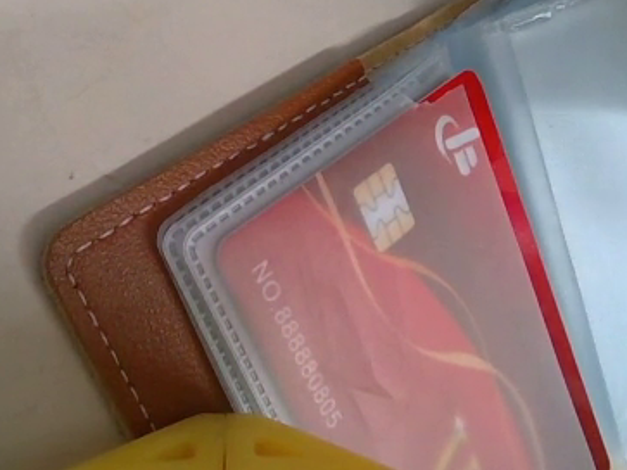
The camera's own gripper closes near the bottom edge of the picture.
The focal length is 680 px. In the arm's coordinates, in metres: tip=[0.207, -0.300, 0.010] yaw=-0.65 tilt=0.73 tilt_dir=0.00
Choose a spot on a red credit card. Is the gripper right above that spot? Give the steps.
Red credit card: pixel (401, 320)
Going straight down, the gripper lands at: (221, 447)
Offset right in the image ≈ 0.023 m
Offset up in the image ≈ 0.016 m
Image right, in the arm's axes = (cos(yaw), sin(yaw)) = (cos(-0.65), sin(-0.65)) = (0.796, -0.605)
Image up, in the arm's axes = (-sin(yaw), cos(yaw)) = (0.605, 0.796)
Move = offset right × image right + offset up × image up = 0.023 × (0.796, -0.605) + 0.016 × (0.605, 0.796) = (0.028, -0.001) m
Target = tip + move = (0.207, -0.300) + (0.028, -0.001) = (0.235, -0.301) m
Distance to move = √(0.028² + (-0.001)²) = 0.028 m
Lined up (within 0.02 m)? 0.028 ≥ 0.02, so no
